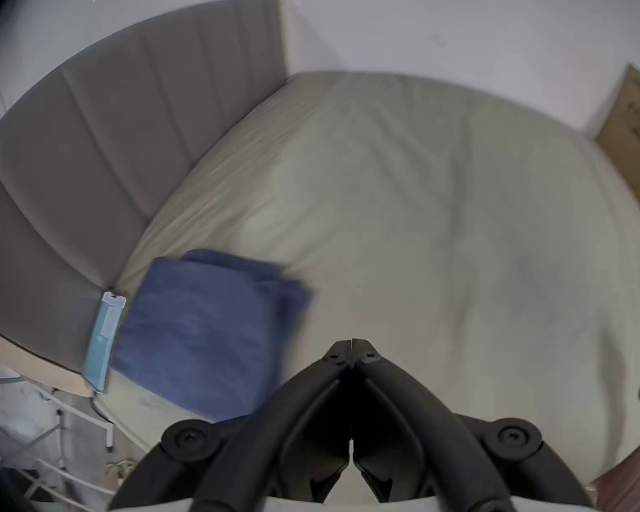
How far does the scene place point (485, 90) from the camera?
0.613 meters

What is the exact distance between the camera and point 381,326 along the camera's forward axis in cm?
25.3

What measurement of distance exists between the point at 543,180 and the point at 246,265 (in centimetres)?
62.3

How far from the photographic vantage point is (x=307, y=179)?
0.391 metres

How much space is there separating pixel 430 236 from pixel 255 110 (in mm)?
596

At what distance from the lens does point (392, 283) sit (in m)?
0.278

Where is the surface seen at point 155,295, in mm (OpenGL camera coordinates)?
(-232, -57, -279)

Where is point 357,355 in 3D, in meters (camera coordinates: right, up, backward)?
(0.014, -0.041, -0.091)

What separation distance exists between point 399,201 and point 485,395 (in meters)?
0.296

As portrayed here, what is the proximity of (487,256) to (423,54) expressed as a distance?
82.3cm

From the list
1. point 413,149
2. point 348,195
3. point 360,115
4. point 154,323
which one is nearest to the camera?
point 154,323

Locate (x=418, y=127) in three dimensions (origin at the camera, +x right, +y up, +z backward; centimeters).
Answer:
(22.2, 29.7, -45.7)

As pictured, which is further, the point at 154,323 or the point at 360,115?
the point at 360,115

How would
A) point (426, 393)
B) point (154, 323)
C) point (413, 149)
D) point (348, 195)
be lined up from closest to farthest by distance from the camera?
point (426, 393) → point (154, 323) → point (348, 195) → point (413, 149)

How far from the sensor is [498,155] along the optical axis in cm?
39.3

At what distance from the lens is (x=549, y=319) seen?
0.704 ft

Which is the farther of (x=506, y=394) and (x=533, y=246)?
(x=533, y=246)

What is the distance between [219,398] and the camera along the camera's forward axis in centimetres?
20.9

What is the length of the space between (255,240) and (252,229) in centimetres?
2.3

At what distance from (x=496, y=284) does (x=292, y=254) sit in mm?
283

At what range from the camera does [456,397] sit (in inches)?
7.77

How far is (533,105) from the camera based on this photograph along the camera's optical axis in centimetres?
55.5

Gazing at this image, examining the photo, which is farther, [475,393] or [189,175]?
[189,175]
